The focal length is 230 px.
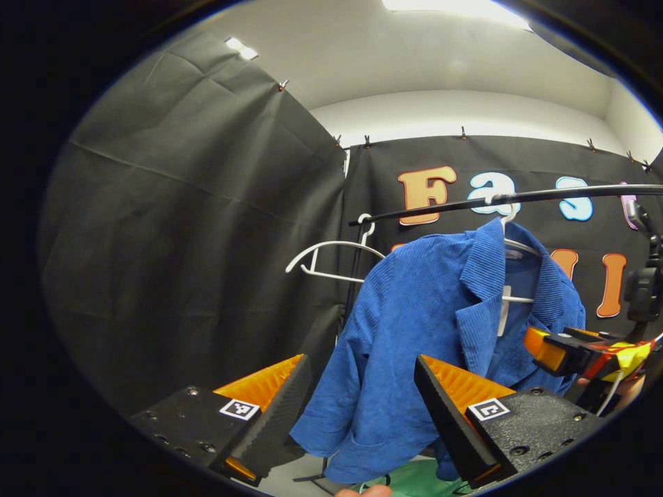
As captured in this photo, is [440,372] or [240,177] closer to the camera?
[440,372]

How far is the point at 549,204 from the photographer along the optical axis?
550 mm

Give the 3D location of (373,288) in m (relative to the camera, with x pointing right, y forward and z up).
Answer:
(0.056, 0.286, -0.062)

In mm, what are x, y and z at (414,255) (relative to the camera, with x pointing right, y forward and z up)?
(113, 284, -10)

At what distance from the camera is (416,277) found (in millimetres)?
276

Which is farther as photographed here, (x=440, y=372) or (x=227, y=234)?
(x=227, y=234)

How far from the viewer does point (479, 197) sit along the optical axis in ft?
2.44

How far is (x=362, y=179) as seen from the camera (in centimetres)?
114.1

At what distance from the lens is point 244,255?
0.67 meters

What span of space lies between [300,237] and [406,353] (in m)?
0.74

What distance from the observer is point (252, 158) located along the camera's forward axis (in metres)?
0.68

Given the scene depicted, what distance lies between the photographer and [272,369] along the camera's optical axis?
11.7 cm

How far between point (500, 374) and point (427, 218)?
2.500 feet

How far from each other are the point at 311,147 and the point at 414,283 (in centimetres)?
95.0

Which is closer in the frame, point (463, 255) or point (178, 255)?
point (463, 255)

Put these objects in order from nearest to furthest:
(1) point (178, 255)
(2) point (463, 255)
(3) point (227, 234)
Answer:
(2) point (463, 255) → (1) point (178, 255) → (3) point (227, 234)

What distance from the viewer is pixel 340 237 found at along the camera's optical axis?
1107 millimetres

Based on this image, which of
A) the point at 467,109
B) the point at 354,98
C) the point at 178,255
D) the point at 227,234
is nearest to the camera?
the point at 178,255

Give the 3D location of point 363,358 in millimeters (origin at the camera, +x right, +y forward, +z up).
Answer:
(38, 260, -168)

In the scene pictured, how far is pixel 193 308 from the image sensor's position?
19.54 inches

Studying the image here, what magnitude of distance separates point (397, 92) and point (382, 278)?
257.7cm

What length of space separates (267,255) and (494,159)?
3.553 feet

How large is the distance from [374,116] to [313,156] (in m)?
1.42
